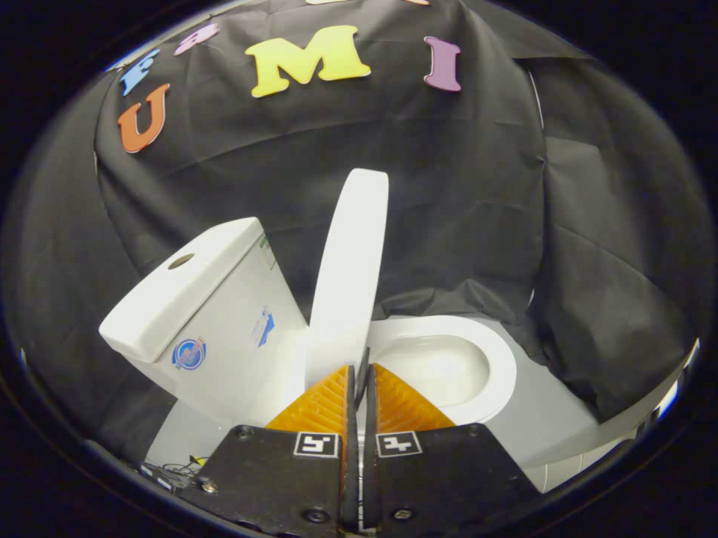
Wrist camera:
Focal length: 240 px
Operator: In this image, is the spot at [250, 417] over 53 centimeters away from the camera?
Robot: no
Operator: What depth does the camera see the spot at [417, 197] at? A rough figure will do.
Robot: Somewhere near 87 centimeters.
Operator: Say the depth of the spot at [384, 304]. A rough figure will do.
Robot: Its depth is about 120 centimeters.
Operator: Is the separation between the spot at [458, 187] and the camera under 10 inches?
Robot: no
